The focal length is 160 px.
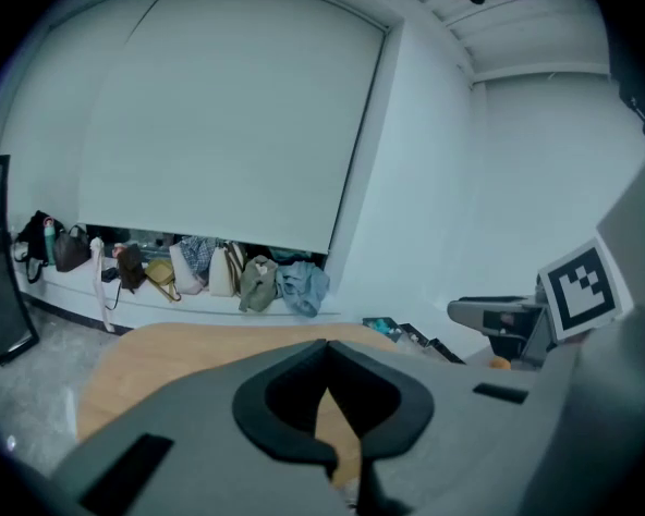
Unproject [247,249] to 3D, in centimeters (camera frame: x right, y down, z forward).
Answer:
(-49.0, -5.5, 103.1)

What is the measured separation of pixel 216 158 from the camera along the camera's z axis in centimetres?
70.2

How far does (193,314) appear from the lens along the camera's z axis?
705 millimetres

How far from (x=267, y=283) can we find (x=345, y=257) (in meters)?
0.46

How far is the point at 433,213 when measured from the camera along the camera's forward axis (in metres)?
1.09

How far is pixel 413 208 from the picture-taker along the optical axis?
39.43 inches

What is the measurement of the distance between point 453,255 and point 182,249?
6.423ft

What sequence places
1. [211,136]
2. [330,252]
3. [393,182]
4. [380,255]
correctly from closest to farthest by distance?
[211,136]
[393,182]
[380,255]
[330,252]

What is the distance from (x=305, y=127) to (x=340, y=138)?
8.85 inches

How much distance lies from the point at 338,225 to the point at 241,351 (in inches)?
34.26

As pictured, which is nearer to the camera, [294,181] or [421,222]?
[294,181]

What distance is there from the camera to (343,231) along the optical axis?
1.00 meters

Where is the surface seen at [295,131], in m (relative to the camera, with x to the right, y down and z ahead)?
(-0.154, -0.715, 0.792)

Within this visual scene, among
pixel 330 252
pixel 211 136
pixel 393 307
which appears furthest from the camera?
pixel 393 307

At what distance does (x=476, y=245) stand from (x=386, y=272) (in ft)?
2.94

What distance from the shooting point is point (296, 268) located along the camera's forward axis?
107.4 cm

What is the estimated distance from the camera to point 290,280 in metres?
0.96

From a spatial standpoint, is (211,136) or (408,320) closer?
(211,136)

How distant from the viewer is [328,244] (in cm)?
109.8

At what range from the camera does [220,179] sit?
74.6 centimetres

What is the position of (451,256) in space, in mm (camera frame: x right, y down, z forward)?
(1194, -20, 1284)

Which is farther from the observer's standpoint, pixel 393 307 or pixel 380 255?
pixel 393 307

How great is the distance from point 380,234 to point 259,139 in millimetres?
876
